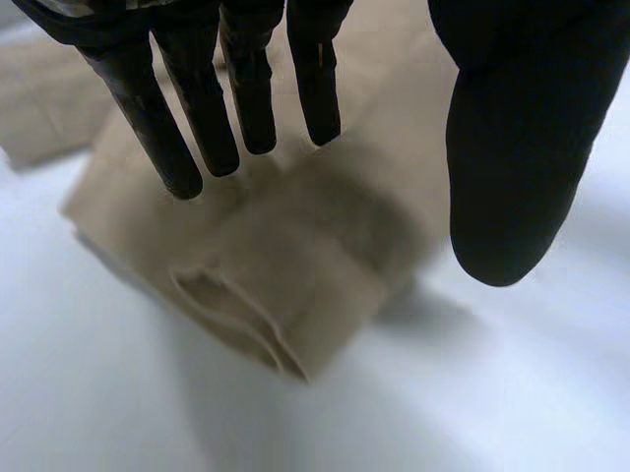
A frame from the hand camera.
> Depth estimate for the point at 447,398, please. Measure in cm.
21.6
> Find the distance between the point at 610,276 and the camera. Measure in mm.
246
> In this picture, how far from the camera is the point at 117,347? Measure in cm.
22.5
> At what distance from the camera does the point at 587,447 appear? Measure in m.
0.205
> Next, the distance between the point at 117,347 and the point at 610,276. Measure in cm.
30.9
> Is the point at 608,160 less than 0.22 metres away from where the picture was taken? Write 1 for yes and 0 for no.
0
